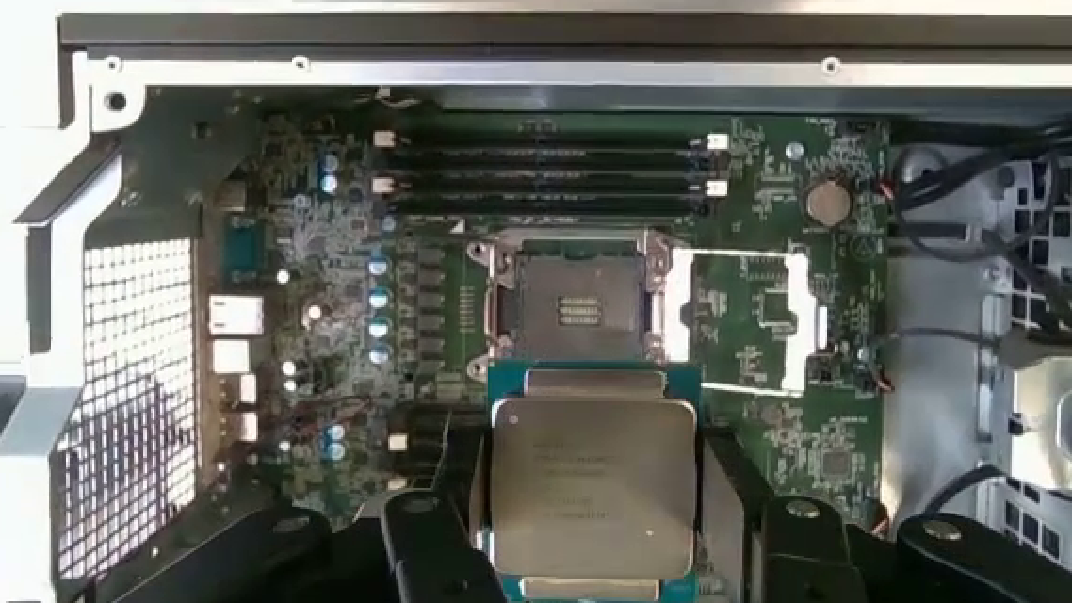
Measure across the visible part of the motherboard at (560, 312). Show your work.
Real span ≈ 28.6 cm
Endpoints: (264, 312), (882, 312)
Span in pixels = 882 - 264 = 618 px
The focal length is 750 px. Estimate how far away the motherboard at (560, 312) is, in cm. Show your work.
Depth = focal length · real span / span in pixels = 750 · 28.6 / 618 = 34.7 cm
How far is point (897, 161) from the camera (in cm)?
36.0
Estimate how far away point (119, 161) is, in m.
0.21
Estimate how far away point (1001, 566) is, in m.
0.10
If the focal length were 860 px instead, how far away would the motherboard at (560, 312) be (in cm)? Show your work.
Depth = focal length · real span / span in pixels = 860 · 28.6 / 618 = 39.8 cm
